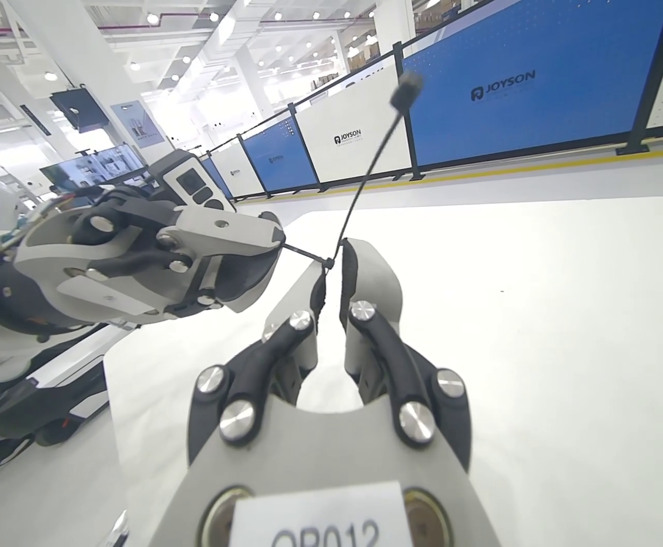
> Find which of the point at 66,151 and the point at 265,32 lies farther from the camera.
The point at 265,32
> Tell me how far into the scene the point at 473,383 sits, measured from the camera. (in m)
0.2 m
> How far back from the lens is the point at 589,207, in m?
0.3 m
